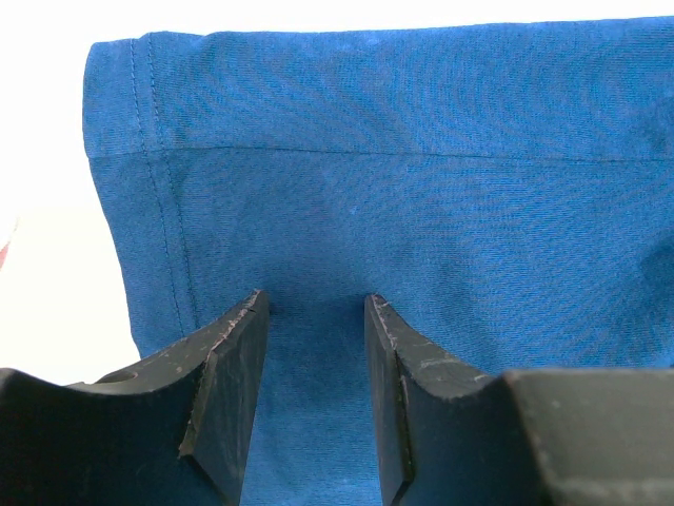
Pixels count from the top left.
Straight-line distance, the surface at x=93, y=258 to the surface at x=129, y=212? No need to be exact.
Just about 26mm.

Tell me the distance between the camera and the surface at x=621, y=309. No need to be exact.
The camera is 144mm from the surface at x=621, y=309.

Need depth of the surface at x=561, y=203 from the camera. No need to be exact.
It's roughly 139mm from the lens.

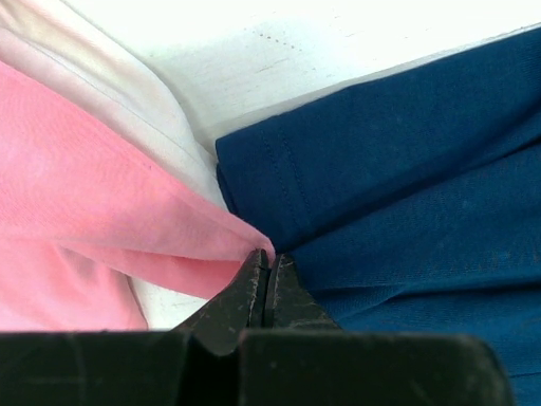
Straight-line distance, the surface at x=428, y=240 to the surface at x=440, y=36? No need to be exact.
Just about 72mm.

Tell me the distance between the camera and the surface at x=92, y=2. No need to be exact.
The camera is 158mm from the surface at x=92, y=2.

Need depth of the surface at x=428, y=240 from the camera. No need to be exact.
It's roughly 153mm from the lens.

